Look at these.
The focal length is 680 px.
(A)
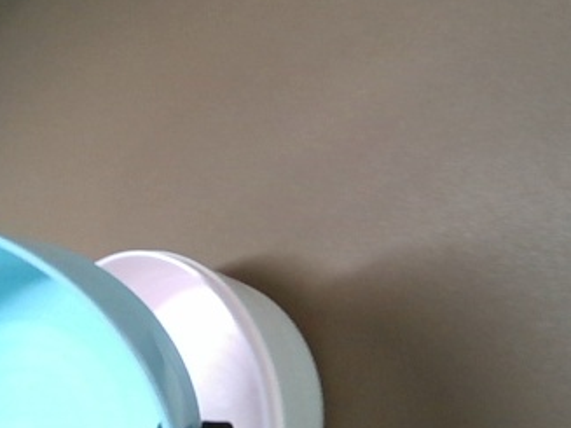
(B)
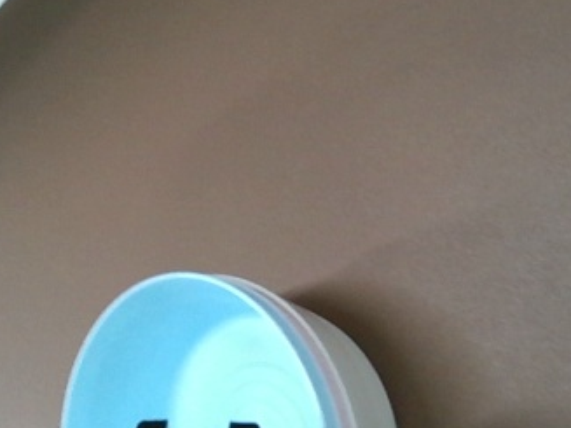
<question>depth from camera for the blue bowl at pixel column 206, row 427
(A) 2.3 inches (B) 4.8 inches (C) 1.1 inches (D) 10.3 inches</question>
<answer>(D)</answer>
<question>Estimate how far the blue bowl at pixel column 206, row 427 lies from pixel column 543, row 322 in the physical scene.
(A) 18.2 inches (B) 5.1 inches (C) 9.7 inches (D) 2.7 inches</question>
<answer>(B)</answer>
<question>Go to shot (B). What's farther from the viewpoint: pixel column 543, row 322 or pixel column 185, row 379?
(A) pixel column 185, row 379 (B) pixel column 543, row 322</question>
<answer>(A)</answer>
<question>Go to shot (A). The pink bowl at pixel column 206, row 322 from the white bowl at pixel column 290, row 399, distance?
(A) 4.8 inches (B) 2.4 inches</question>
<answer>(B)</answer>
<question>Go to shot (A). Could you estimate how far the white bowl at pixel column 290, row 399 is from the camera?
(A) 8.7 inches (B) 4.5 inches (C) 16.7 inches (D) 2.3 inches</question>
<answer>(A)</answer>
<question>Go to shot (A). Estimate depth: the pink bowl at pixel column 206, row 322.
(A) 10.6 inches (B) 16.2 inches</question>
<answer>(A)</answer>
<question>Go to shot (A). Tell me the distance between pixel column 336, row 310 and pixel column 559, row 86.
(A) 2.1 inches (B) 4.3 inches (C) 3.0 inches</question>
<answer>(B)</answer>
